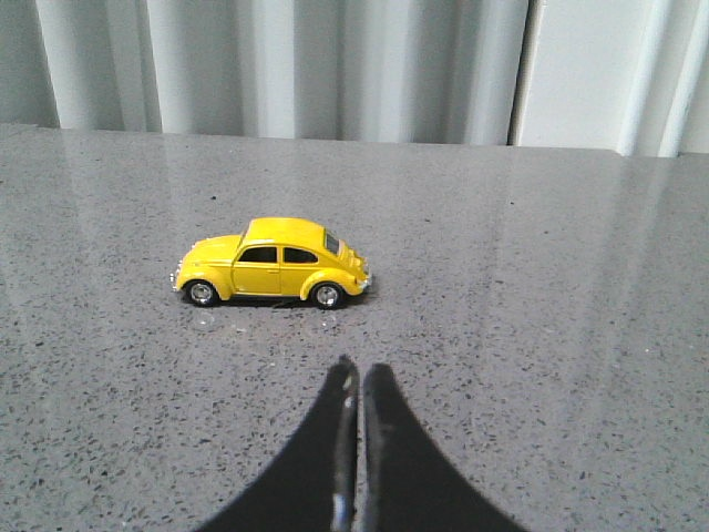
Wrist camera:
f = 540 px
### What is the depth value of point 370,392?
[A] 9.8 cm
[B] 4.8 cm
[A] 9.8 cm

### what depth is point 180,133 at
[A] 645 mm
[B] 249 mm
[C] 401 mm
[A] 645 mm

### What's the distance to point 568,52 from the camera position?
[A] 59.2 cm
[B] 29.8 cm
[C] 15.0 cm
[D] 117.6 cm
[A] 59.2 cm

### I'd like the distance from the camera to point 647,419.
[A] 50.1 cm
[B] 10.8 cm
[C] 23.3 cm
[C] 23.3 cm

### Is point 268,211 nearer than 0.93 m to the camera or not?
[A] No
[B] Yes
[B] Yes

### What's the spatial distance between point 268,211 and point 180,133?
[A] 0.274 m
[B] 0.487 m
[A] 0.274 m

